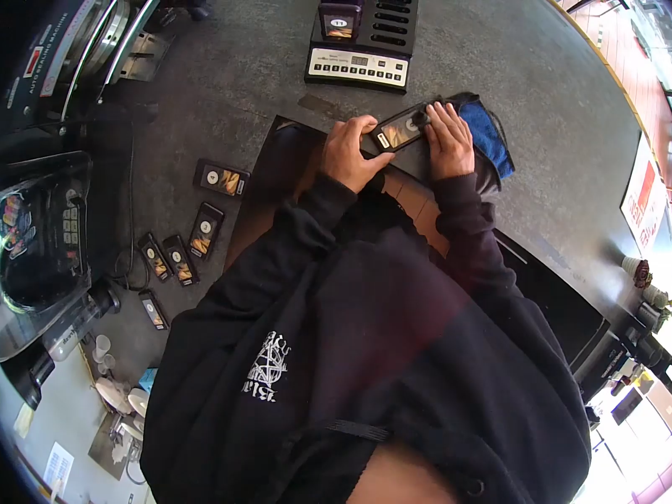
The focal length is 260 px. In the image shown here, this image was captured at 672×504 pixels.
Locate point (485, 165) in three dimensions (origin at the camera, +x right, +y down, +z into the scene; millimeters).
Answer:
(226, -137, 332)

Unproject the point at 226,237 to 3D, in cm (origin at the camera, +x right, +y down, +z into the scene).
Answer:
(-18.6, -2.5, 41.0)

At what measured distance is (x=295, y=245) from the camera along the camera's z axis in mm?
335

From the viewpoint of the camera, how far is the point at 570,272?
16.70 inches

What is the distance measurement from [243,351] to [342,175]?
9.24 inches

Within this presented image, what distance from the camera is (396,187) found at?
1.166 metres

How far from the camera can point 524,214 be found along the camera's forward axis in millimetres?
383

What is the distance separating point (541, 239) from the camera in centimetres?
39.8

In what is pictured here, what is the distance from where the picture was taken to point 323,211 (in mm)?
339

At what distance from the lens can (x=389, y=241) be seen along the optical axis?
0.307 meters

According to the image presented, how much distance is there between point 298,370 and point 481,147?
0.392m

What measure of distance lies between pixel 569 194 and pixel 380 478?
1.886ft

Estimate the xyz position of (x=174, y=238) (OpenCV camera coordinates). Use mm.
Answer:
(-295, -28, 404)

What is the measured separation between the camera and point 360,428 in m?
0.119

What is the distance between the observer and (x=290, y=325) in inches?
9.65

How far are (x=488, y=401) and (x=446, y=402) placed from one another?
3.5 cm

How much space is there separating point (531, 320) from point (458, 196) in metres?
0.188

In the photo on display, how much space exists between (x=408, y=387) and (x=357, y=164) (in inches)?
10.32
